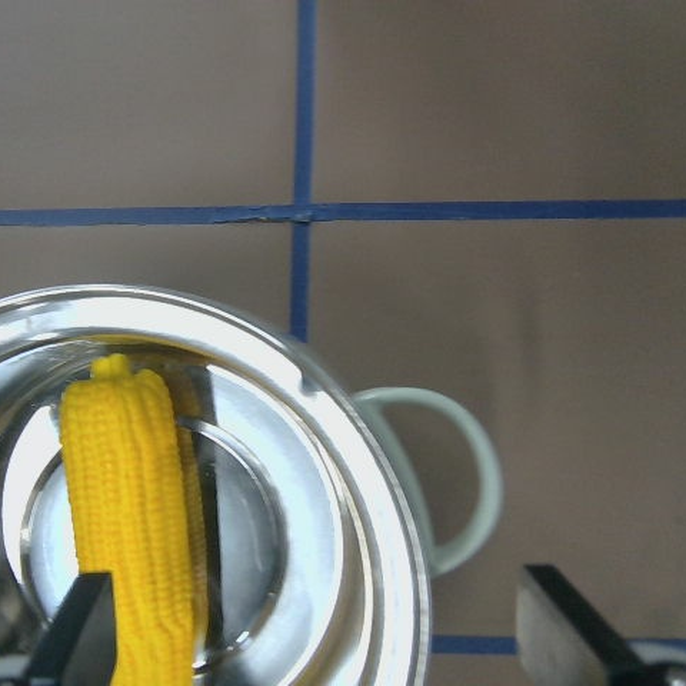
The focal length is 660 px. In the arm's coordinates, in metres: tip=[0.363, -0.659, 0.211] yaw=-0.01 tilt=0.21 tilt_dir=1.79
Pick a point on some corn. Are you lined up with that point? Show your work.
Corn: at (127, 478)
Spot straight below the gripper: (308, 497)
Offset right in the picture ~ -0.076 m
Offset up in the picture ~ 0.014 m
Picture right, in the arm's axes = (cos(yaw), sin(yaw)) = (cos(-0.01), sin(-0.01)) = (1.000, -0.010)
Picture up, in the arm's axes = (-sin(yaw), cos(yaw)) = (0.010, 1.000)
Move = offset right * picture right + offset up * picture up = -0.076 * (1.000, -0.010) + 0.014 * (0.010, 1.000) = (-0.076, 0.015) m
New position = tip + move = (0.363, -0.659) + (-0.076, 0.015) = (0.287, -0.644) m
Distance to move = sqrt((-0.076)**2 + 0.015**2) = 0.077 m
Lined up (within 0.02 m)? 0.077 >= 0.02, so no
